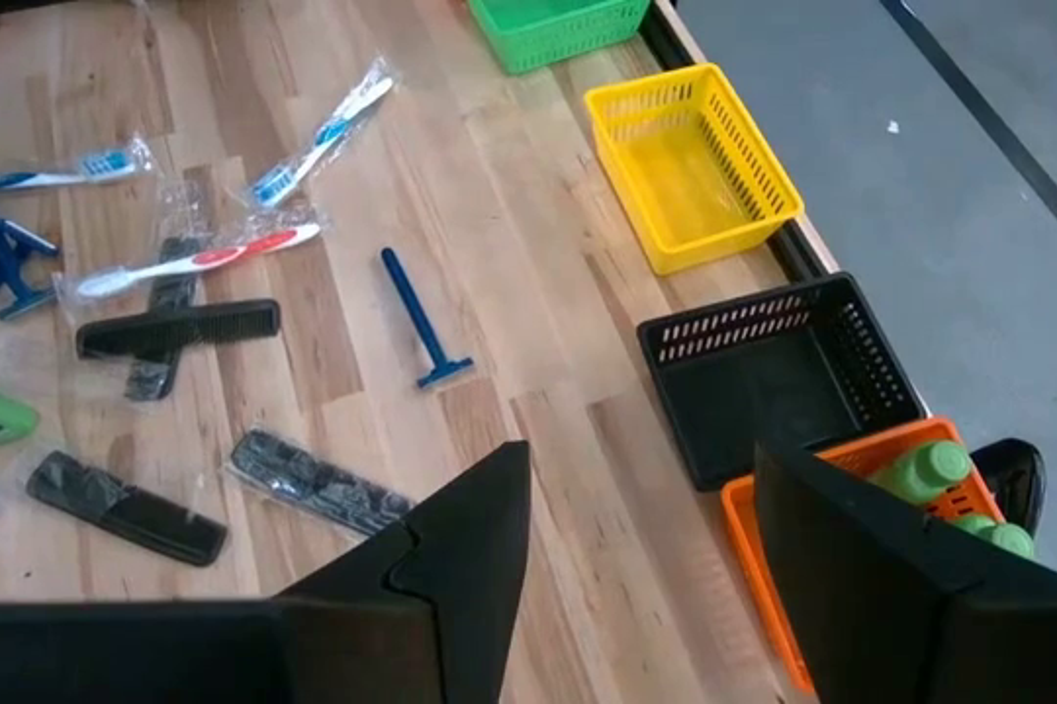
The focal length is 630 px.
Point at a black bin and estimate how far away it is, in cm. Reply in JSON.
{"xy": [772, 362], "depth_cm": 45.2}
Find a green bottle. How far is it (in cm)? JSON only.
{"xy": [934, 466], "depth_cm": 32.6}
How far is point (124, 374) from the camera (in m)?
0.416
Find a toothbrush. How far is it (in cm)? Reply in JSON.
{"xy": [280, 178], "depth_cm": 47.4}
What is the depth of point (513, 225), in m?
0.489
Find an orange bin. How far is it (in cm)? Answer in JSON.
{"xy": [864, 456], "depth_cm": 37.9}
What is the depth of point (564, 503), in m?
0.406
